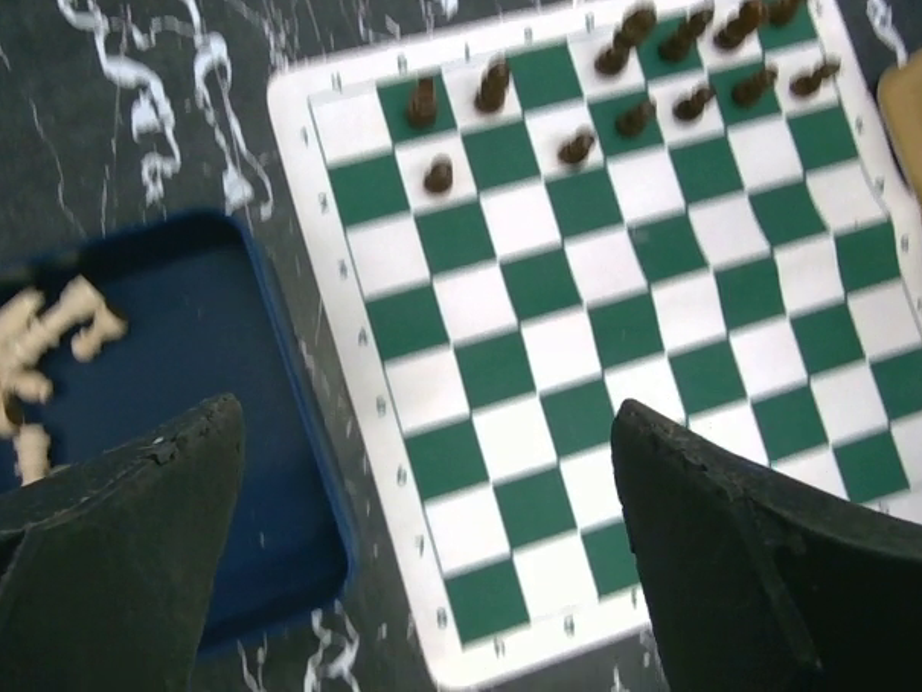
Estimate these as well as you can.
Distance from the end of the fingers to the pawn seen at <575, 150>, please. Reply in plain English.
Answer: The fingertips are 9.5 inches from the pawn seen at <575, 150>.
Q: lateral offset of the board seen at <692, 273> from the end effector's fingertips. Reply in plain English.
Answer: 5.6 inches to the right, approximately.
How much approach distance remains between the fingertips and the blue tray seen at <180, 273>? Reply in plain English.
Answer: About 6.2 inches.
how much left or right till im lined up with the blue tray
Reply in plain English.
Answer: It comes to 5.1 inches to the left.
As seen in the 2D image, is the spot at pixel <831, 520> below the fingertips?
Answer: Yes.
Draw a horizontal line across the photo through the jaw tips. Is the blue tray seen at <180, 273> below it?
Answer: No.
